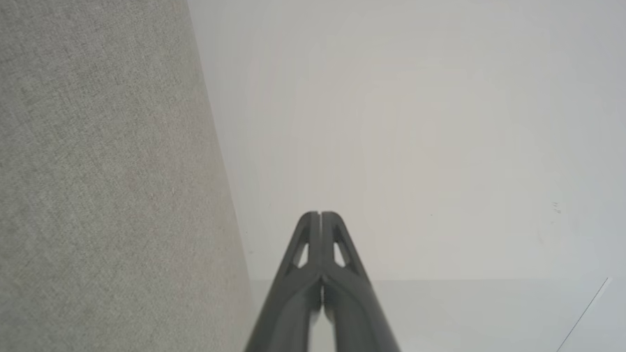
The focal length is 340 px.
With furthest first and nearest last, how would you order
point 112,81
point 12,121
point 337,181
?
point 337,181 > point 112,81 > point 12,121

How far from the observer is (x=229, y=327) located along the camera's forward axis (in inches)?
15.88

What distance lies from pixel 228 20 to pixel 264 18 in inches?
2.11

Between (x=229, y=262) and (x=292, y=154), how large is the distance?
0.241 metres

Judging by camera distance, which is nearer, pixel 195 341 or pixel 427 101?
pixel 195 341

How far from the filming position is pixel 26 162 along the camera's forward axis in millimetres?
149

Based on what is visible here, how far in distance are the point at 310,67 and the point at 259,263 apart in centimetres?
46.1

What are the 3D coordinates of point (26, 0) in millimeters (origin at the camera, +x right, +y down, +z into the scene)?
(-126, -77, 147)

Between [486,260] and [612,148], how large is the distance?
11.67 inches

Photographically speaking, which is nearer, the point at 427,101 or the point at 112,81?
the point at 112,81

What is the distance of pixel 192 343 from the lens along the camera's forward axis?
303 mm

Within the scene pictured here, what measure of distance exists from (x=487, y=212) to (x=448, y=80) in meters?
0.263

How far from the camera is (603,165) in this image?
0.521 meters

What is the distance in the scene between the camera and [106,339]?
0.196m

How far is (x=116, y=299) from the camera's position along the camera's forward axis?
20.4 cm

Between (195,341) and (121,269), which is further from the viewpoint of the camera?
(195,341)

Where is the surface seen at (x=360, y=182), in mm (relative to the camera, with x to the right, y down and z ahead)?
(85, 13, 611)

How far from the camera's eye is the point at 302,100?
54.3 centimetres

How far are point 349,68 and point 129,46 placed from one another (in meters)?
0.343

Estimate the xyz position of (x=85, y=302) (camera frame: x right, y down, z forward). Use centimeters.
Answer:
(-11.8, 6.6, 18.1)

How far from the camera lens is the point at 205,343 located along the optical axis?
32.9 cm

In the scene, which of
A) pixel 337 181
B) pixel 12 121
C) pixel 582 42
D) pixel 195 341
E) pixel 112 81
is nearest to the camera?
pixel 12 121

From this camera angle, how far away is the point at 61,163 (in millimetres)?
167
